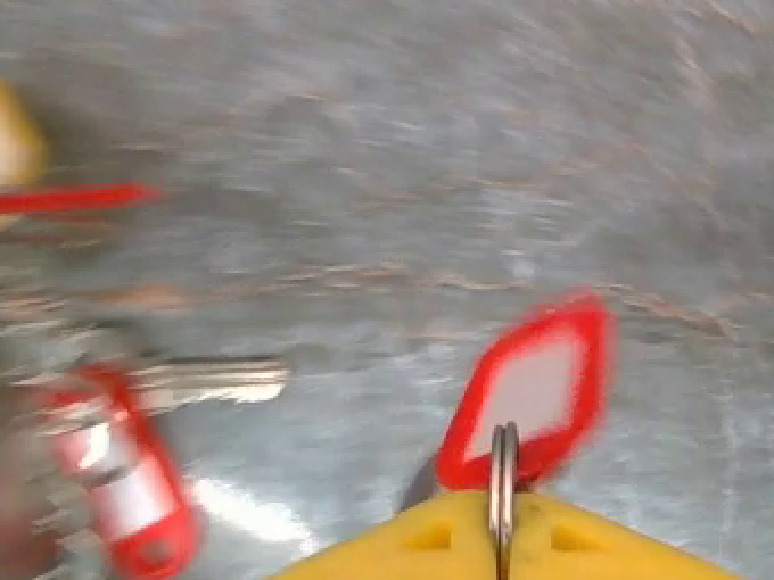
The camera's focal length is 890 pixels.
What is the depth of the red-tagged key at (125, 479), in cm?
19.0
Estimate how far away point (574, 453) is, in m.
0.166
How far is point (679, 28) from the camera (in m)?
0.163
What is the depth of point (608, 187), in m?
0.165
